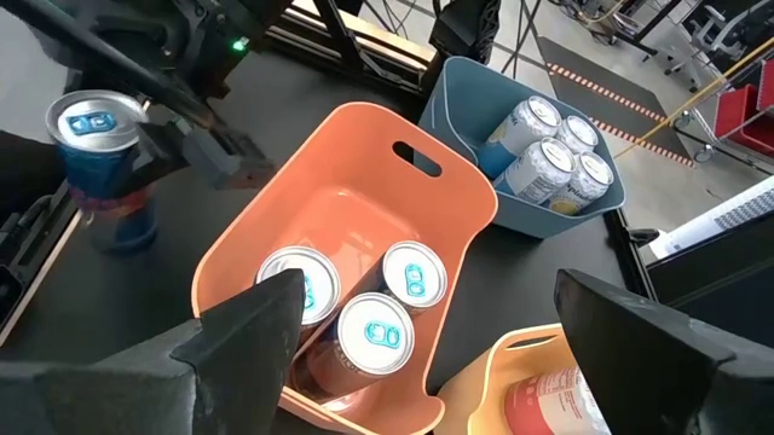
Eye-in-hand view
Input: How much do I need to move up or down, in my own frame, to center the gripper on the blue can at <92, 116>?
Output: 3 centimetres up
Input: Hey, is the silver-topped soda can at <533, 179> within 90 centimetres of your fingertips right now?
Output: yes
Input: What left-right shift would put the TCP in line with the blue can at <92, 116>?
Output: 20 centimetres left
Input: Advance the TCP 6.5 centimetres along its approach direction: would it remain short of the blue can at <92, 116>?
Output: yes
